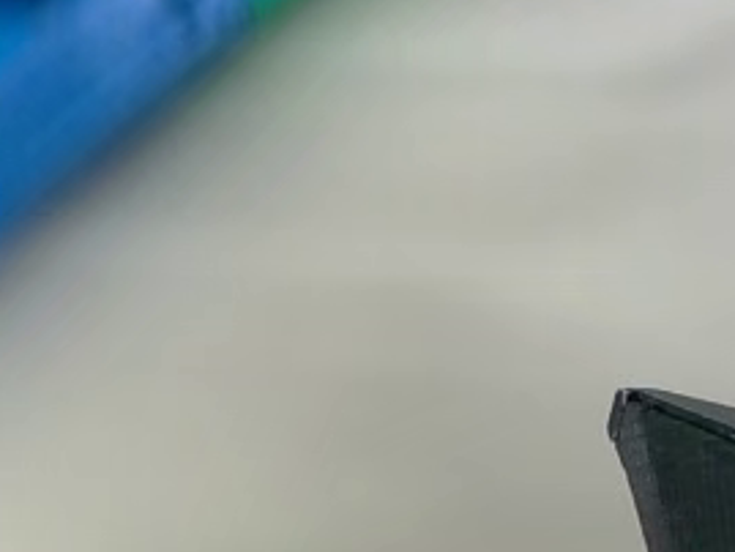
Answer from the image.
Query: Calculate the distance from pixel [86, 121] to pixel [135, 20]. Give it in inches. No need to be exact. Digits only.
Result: 1
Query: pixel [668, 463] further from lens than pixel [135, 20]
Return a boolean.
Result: false
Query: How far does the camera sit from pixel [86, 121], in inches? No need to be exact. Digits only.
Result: 9
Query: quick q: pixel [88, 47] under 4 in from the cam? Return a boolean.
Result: false
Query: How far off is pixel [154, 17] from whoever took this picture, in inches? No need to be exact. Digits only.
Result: 9
